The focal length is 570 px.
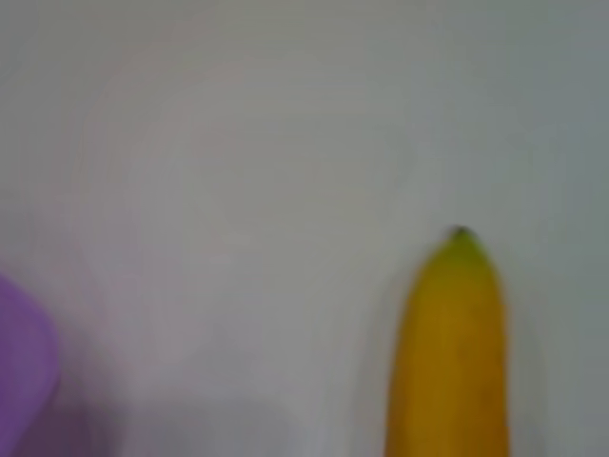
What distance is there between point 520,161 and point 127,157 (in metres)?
0.20

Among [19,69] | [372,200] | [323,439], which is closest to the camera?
[323,439]

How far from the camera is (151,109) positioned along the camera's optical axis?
0.31m

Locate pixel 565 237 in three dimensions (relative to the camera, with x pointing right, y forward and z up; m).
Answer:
(0.114, 0.261, -0.003)

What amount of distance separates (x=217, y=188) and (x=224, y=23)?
0.12 meters

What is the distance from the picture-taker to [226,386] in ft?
0.77

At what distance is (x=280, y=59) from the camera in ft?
1.07

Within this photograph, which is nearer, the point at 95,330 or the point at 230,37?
the point at 95,330

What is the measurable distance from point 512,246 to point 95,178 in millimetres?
202

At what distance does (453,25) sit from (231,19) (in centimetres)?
13.1

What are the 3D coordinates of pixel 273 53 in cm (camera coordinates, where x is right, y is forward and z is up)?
(-2.1, 33.0, 10.1)

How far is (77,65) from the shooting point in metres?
0.33

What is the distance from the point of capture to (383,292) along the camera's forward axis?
0.25 m

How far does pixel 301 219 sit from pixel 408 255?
0.05 m

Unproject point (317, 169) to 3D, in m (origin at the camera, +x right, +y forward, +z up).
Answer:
(0.003, 0.285, 0.030)

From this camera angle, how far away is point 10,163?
0.30m

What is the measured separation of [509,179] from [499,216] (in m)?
0.02

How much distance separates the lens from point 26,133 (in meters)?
0.31

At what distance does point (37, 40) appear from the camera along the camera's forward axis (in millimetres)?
347

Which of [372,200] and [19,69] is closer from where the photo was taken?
[372,200]

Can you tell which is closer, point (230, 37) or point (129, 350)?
point (129, 350)

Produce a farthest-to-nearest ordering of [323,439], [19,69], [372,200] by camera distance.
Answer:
[19,69] > [372,200] > [323,439]

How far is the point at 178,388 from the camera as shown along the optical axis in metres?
0.23
